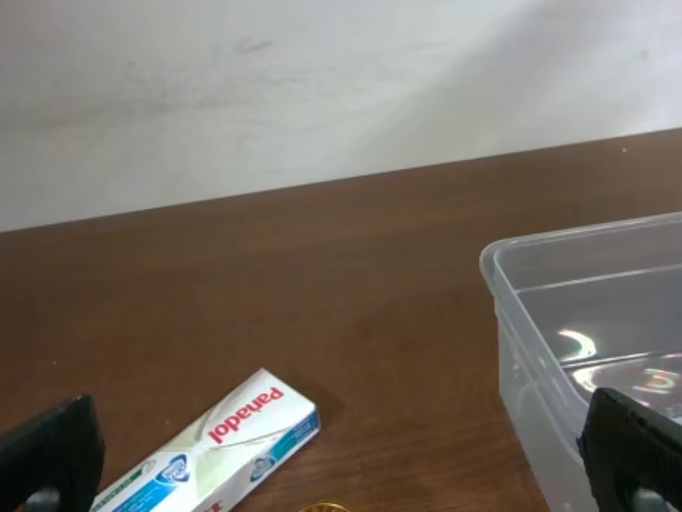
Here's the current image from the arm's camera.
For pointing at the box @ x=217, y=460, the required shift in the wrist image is down.
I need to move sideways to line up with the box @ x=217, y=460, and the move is 6.7 centimeters to the left.
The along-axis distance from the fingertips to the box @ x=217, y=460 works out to 10.9 centimeters.
